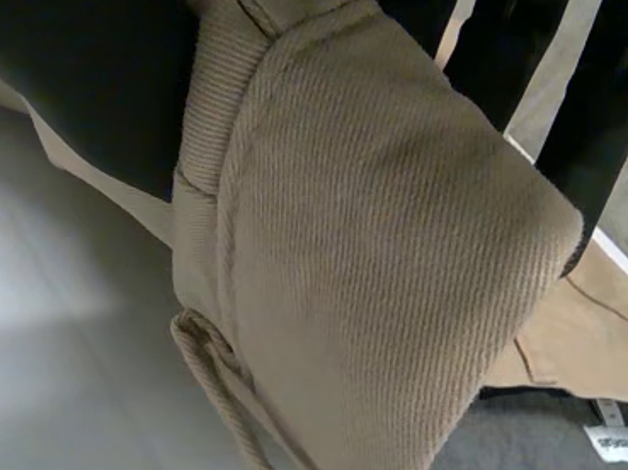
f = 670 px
How far back from the spot at (74, 375) is the spot at (555, 45) along the optical axis?
1) 367 mm
2) 100 mm
3) 704 mm
4) 191 mm
1) 367 mm
Tell me the distance from the camera to the spot at (74, 320).
1) 507 mm
2) 1731 mm
3) 275 mm
4) 937 mm
3) 275 mm
In this picture, how far from the camera is the spot at (22, 271)?
1) 761 mm
2) 169 mm
3) 279 mm
4) 461 mm
3) 279 mm
How much distance separates the camera from the spot at (9, 235)?
1) 605 mm
2) 136 mm
3) 1279 mm
4) 287 mm
4) 287 mm
